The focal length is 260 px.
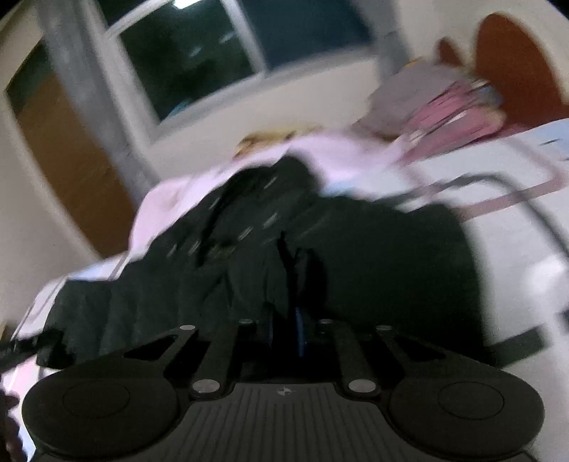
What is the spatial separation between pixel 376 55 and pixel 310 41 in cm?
40.9

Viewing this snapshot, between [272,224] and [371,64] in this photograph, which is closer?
[272,224]

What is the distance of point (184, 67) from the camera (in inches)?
51.21

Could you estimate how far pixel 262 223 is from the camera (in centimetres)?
31.5

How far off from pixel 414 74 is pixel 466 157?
1094mm

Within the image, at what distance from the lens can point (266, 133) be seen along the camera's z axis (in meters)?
1.332

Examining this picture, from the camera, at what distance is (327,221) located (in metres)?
0.279

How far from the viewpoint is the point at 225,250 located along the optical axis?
329mm

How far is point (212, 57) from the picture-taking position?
1.280 meters

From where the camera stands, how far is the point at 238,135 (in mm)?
1550

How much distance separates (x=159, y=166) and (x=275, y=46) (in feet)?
3.621

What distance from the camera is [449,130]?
0.850 meters

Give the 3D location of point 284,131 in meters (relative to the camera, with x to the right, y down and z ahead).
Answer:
(-0.013, -0.606, 1.294)

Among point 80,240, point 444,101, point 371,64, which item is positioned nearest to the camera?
point 444,101

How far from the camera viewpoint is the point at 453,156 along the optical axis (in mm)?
348

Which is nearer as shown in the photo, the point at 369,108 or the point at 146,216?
the point at 146,216

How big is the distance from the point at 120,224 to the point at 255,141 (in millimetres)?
1354

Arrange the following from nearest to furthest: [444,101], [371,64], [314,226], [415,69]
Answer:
[314,226]
[444,101]
[415,69]
[371,64]

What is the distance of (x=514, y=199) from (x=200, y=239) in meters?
0.420

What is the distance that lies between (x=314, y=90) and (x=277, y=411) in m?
1.680

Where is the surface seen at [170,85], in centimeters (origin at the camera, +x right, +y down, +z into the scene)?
(-75.1, -104.9, 135.9)

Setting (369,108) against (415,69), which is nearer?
(415,69)

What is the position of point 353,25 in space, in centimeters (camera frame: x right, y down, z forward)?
(40.1, -134.9, 115.6)
